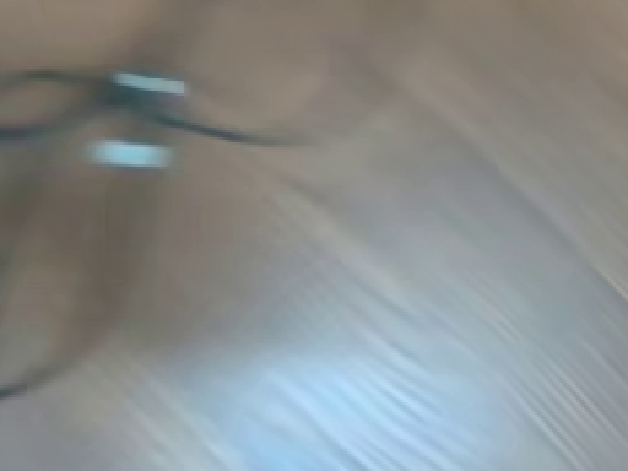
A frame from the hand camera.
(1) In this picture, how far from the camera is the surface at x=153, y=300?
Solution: 0.410 m
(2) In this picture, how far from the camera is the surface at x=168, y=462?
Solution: 0.405 m
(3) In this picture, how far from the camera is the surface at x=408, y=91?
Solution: 0.442 m
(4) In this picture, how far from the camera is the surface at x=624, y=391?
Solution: 0.449 m
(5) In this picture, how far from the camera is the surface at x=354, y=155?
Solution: 0.433 m
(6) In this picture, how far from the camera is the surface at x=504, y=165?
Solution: 0.448 m
